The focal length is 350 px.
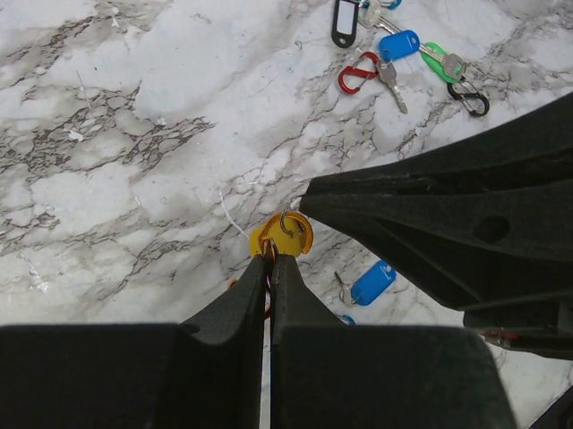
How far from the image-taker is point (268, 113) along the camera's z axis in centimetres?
27.8

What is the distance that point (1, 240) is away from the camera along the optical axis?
212mm

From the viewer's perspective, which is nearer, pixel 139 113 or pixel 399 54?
pixel 139 113

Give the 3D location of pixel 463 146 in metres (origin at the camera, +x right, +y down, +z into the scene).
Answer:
(0.055, -0.023, 0.111)

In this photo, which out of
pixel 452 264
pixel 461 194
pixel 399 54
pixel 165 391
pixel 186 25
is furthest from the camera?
pixel 399 54

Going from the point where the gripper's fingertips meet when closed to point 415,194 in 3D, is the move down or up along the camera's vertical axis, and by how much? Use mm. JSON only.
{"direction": "up", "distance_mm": 27}

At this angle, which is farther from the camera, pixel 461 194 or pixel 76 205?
pixel 76 205

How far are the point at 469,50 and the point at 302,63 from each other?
7.60 inches

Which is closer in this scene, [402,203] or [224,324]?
[224,324]

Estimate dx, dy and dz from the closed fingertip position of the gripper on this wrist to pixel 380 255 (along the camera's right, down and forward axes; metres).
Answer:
(0.046, -0.003, 0.001)

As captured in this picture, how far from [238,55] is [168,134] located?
0.279 ft

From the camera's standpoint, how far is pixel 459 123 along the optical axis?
1.132 ft

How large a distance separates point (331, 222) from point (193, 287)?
0.14m

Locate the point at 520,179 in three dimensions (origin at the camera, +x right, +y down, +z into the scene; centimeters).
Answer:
(6.4, -1.1, 9.7)

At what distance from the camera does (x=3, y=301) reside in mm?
209

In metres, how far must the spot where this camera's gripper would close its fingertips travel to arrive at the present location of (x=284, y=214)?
0.02

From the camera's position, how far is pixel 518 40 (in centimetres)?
38.6

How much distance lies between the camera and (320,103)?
0.29 m

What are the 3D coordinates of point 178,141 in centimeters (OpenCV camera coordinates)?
(-8.0, -5.6, 25.3)

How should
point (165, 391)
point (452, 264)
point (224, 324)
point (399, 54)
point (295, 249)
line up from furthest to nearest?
point (399, 54), point (295, 249), point (452, 264), point (224, 324), point (165, 391)

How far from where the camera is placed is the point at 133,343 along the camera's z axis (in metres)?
0.03

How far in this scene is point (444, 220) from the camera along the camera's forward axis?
0.341 ft

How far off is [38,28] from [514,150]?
284 millimetres

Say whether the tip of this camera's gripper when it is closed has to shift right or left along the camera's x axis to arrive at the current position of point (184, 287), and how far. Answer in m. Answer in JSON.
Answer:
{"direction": "left", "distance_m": 0.066}

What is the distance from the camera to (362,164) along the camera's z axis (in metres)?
0.30

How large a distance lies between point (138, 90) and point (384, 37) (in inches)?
8.51

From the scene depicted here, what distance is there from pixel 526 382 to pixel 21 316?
1.422 feet
